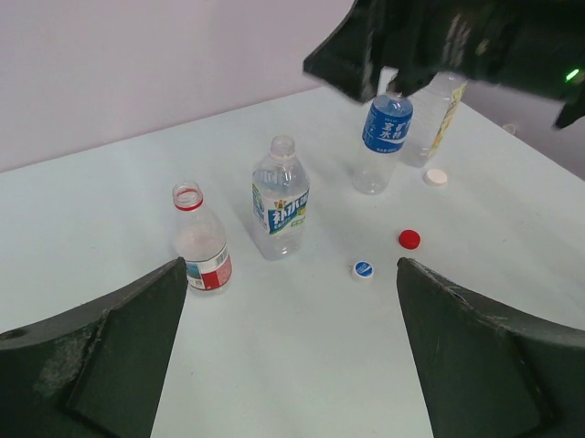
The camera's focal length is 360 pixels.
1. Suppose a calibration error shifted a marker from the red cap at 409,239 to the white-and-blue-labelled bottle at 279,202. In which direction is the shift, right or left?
left
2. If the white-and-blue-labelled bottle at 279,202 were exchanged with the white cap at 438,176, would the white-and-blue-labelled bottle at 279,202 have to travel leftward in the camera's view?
no
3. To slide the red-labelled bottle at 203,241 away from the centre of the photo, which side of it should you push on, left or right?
right
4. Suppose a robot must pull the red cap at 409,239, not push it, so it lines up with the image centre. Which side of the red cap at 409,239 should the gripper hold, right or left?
left
